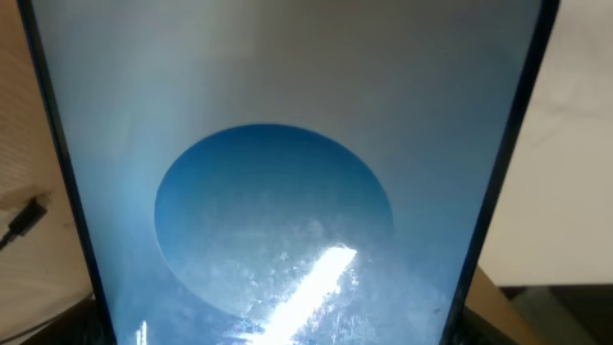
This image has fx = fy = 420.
* **viewer distance to point 136,101:** 2.6 inches.
* **point 238,95 observed depth:** 2.6 inches.
* **point 184,340 distance from lens:** 3.5 inches.
